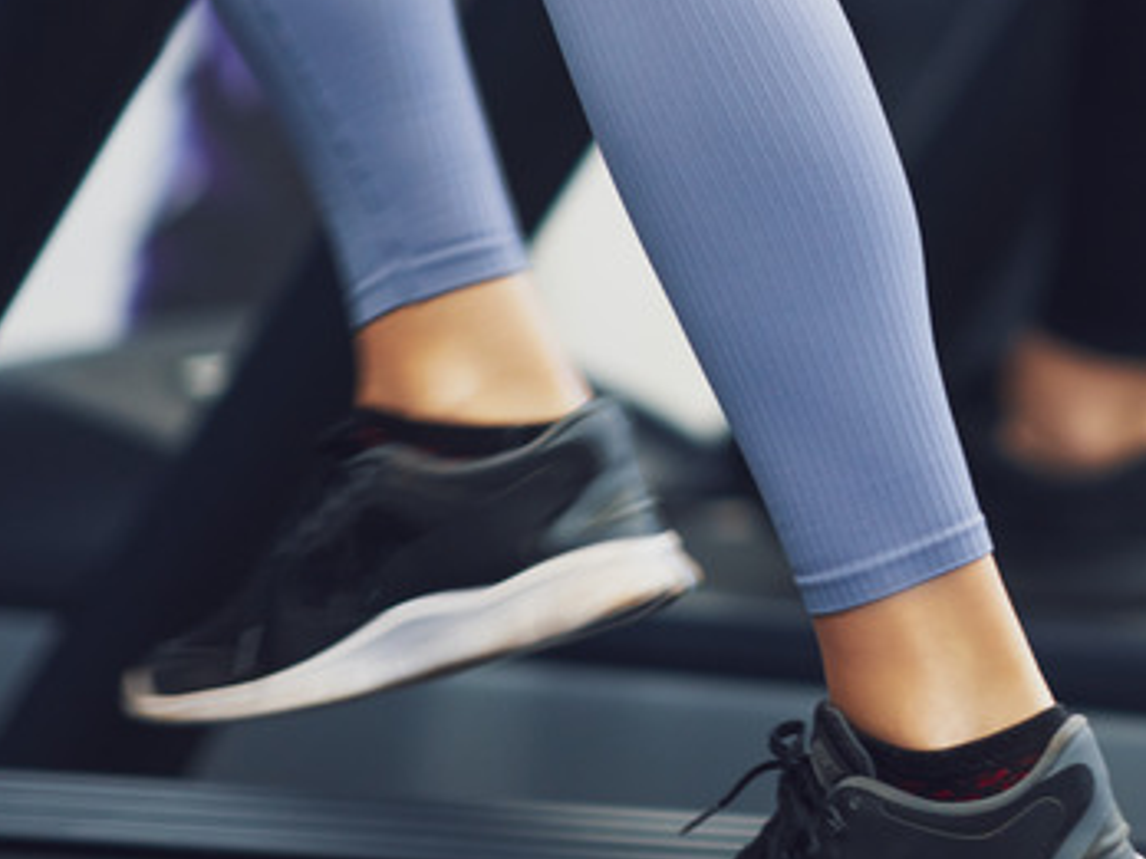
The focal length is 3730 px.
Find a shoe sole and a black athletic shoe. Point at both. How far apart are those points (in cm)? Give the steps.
Shoe sole: at (449, 633), depth ~ 166.9 cm
Black athletic shoe: at (429, 571), depth ~ 167.7 cm
Offset in the image plane ~ 2.9 cm
Depth offset = 167.7 - 166.9 = 0.8 cm
Straight-line distance = sqrt(offset in the image plane**2 + depth offset**2) = sqrt(2.9**2 + 0.8**2) = 3.0 cm
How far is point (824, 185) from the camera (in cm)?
155.0
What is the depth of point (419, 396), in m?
1.726
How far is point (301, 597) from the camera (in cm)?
169.7
